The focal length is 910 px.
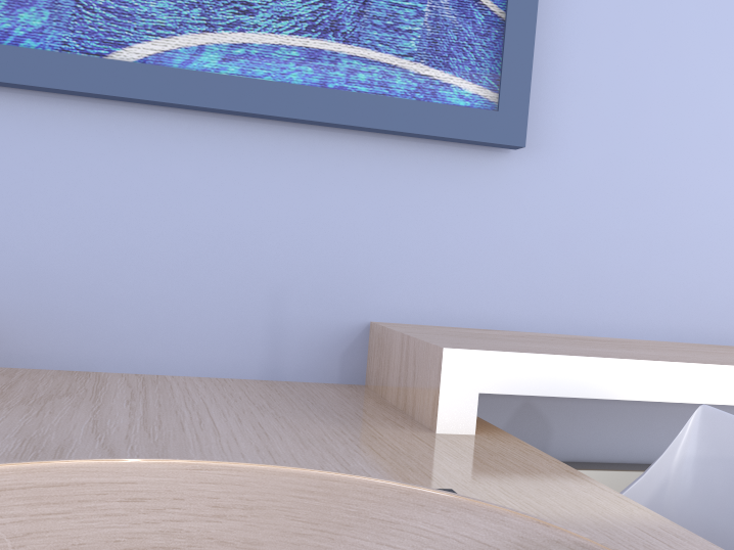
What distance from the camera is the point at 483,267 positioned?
1.77 metres

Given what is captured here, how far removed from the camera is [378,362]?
164 cm

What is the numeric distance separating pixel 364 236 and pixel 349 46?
348 mm

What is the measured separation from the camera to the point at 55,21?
1520mm

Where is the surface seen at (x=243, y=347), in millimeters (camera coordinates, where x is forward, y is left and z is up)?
(1673, 226, -133)

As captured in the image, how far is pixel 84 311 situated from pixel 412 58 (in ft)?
2.42

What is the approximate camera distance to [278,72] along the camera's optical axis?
160 cm

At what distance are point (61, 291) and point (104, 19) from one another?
47 cm

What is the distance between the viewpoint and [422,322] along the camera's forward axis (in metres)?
1.75

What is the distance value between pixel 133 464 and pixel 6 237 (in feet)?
3.52

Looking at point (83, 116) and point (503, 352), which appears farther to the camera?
point (83, 116)

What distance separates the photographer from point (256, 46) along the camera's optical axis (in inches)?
62.7

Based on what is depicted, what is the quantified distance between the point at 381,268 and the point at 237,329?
29 cm

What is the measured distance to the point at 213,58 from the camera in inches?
62.1

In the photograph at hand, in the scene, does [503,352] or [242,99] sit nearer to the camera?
[503,352]

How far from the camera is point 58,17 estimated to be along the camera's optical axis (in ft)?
4.99

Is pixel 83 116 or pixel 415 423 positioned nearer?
pixel 415 423

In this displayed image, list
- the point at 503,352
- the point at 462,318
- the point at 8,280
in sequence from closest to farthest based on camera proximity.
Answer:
the point at 503,352, the point at 8,280, the point at 462,318

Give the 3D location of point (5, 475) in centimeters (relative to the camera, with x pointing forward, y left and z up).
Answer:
(58, 23, -13)

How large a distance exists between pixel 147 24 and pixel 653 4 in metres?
1.00

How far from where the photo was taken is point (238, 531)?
1.92ft

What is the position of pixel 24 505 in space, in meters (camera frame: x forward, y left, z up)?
(0.57, 0.21, -0.14)

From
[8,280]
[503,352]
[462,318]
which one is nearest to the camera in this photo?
[503,352]
